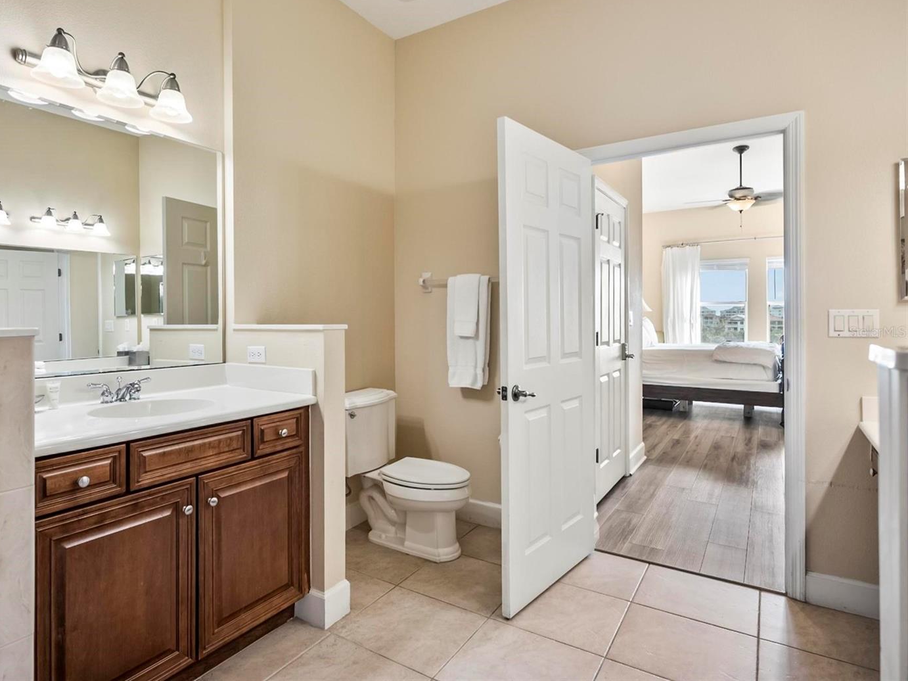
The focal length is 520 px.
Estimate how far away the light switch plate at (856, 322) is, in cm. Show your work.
Edges: (828, 323), (879, 323)
True size ~ 21.6 cm
Size in pixels = 879 - 828 = 51 px
Distance = focal length * true size / size in pixels = 520 * 21.6 / 51 = 220.2 cm
